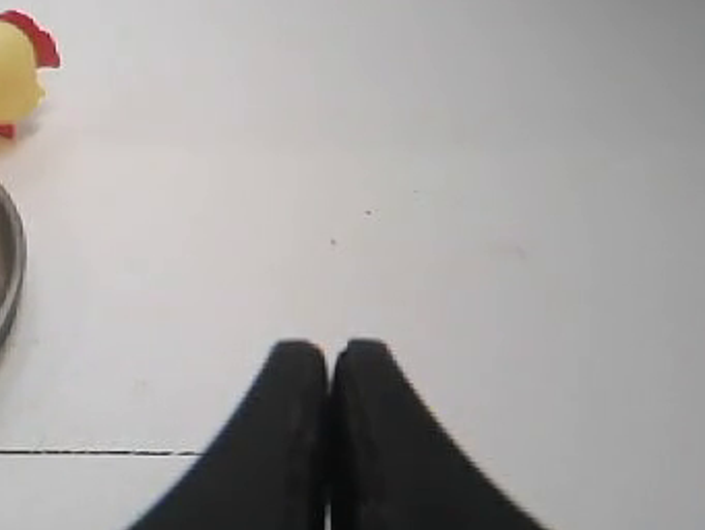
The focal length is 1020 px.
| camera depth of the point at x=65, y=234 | 0.434 m |
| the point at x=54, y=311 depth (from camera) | 0.395 m |
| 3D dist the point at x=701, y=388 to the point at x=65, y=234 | 0.262 m |
